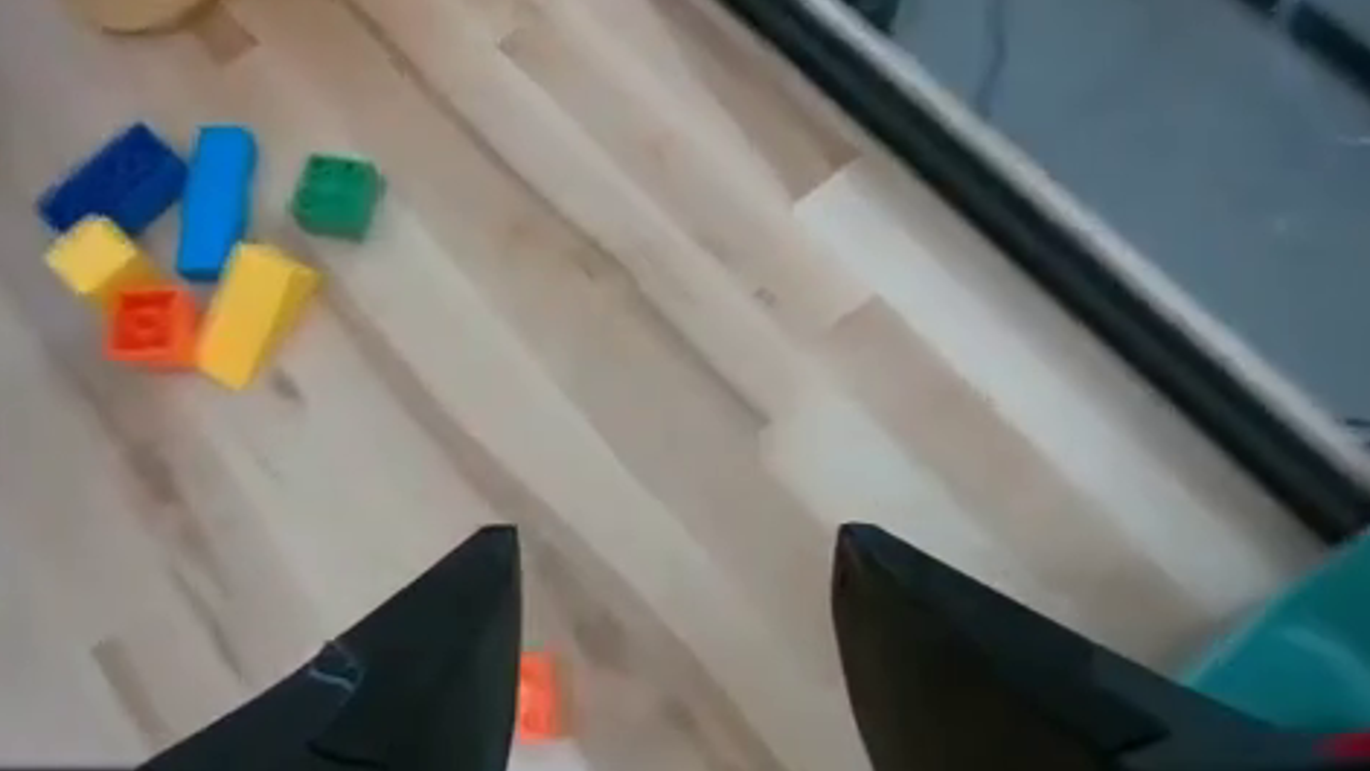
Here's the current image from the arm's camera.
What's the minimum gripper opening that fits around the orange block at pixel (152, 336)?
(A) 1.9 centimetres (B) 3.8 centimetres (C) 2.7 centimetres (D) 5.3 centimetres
B
